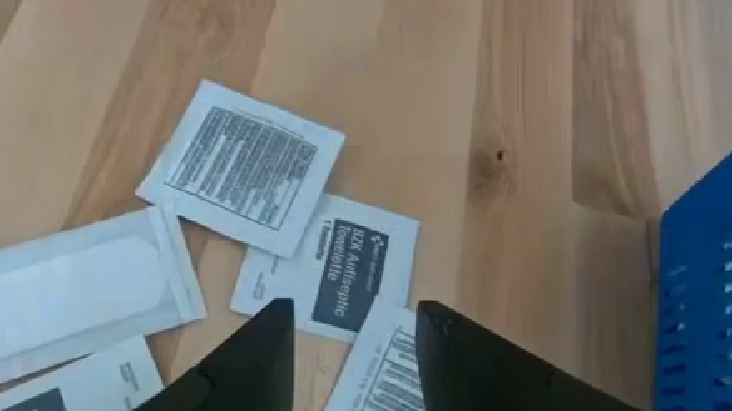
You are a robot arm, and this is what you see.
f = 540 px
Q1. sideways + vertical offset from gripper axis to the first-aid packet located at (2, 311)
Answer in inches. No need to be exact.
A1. 4 left; 1 down

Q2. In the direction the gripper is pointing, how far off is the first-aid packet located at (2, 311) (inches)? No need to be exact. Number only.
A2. 2

